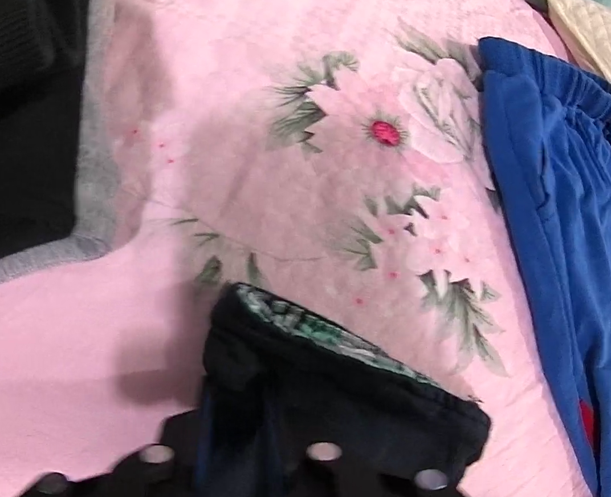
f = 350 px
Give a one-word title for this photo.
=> Laundry
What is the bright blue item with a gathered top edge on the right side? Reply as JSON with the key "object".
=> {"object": "pants or shorts"}
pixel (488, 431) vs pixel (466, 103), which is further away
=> pixel (466, 103)
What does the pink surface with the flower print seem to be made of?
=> Quilted fabric
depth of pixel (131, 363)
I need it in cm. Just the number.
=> 9.8
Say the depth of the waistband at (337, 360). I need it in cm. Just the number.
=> 9.8
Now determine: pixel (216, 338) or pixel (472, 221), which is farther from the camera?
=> pixel (472, 221)
